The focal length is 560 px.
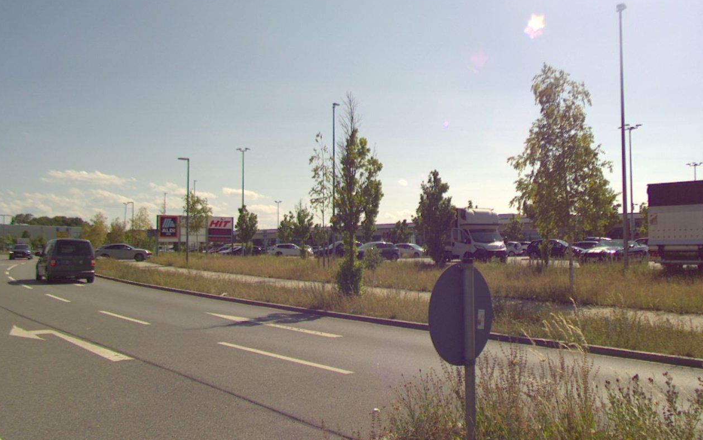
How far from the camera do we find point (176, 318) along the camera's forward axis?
40.2ft

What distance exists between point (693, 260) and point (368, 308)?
1378 cm

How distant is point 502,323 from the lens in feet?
38.8

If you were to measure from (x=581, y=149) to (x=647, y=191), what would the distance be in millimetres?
6338

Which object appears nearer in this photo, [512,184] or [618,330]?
[618,330]

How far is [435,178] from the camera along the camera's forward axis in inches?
1157

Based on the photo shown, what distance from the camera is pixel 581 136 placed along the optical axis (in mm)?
17621

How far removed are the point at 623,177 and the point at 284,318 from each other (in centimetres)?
1587

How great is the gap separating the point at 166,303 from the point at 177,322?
15.0 feet

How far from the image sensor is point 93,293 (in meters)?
19.5

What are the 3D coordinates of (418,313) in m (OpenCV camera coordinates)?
(1.48, 1.98, 12.06)

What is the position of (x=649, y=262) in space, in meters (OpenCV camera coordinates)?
(11.86, 1.62, 21.33)

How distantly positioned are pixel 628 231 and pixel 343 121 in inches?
530

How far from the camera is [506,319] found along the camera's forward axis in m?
11.4

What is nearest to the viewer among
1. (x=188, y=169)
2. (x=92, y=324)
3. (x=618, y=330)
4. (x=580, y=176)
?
(x=618, y=330)

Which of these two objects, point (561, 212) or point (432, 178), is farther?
point (432, 178)

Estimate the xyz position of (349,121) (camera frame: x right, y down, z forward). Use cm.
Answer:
(-2, -254, 1481)

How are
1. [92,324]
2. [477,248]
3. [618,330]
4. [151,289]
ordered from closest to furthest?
[618,330] < [92,324] < [151,289] < [477,248]

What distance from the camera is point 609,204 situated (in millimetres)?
16138

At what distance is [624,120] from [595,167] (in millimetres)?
6502

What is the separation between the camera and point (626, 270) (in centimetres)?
2060

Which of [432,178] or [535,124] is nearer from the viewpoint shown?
[535,124]

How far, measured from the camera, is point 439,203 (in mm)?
29669
